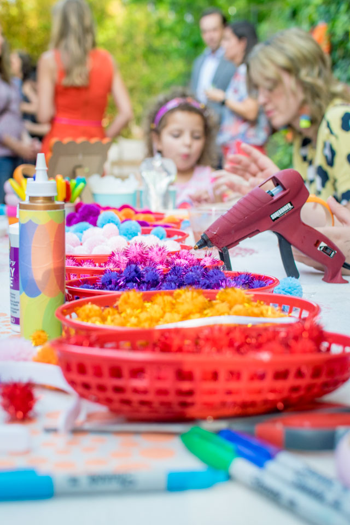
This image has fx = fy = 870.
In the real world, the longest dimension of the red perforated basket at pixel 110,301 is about 9 in.
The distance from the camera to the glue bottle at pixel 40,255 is 30 in.
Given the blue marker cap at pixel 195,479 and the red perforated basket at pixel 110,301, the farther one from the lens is the red perforated basket.
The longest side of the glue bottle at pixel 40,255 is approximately 6 in.
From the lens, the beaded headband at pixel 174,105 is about 97 in away.
